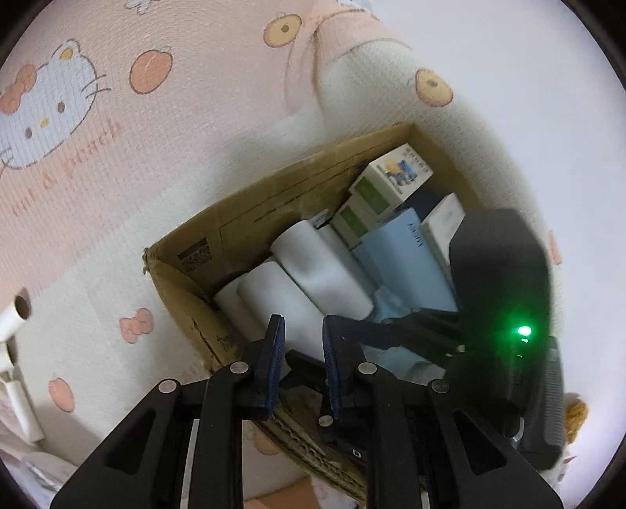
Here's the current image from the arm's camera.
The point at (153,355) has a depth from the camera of 242 millimetres.
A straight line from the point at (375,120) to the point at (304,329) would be 285 millimetres long.
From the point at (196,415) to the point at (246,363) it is 30 millimetres.
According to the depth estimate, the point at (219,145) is 346 millimetres from the camera.
